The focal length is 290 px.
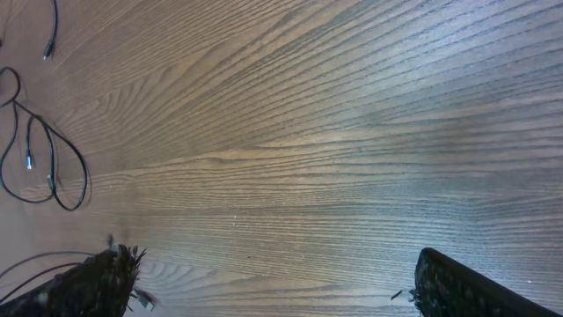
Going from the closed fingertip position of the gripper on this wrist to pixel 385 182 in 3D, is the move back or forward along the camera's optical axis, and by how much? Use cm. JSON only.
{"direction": "forward", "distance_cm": 16.4}

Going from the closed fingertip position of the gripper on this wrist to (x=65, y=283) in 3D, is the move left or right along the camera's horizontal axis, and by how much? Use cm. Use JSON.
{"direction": "left", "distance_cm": 5.0}

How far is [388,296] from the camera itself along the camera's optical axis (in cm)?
28.0

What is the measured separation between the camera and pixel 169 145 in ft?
1.298

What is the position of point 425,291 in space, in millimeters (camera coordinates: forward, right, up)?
(91, 47, -43)

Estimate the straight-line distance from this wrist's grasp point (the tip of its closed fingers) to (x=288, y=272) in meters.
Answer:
0.262

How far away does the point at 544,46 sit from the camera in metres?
0.189

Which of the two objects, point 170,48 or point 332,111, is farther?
point 170,48

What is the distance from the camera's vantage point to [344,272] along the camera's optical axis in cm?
29.9

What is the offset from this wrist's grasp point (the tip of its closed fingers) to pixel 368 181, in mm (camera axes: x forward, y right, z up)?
(172, 84, 12)

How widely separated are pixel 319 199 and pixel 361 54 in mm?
145

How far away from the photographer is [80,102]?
0.490 m

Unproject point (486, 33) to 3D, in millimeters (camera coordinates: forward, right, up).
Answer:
(203, 149, 88)

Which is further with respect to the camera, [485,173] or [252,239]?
[252,239]

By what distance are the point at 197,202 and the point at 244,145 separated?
119mm

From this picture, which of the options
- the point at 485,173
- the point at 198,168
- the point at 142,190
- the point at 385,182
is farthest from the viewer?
the point at 142,190

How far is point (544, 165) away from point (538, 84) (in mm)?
58

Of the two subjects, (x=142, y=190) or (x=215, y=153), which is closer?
(x=215, y=153)

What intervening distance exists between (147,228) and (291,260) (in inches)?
10.44

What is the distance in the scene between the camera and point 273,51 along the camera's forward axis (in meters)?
0.289

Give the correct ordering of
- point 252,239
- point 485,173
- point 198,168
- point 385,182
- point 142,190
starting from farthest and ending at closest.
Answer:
point 142,190
point 198,168
point 252,239
point 385,182
point 485,173

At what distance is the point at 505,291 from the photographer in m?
0.065

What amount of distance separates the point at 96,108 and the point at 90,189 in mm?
164

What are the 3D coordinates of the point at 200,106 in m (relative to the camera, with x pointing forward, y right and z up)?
(0.353, -0.098, 0.063)

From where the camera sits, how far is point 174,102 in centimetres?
37.4

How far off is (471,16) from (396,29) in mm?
51

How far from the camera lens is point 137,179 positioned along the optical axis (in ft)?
1.471
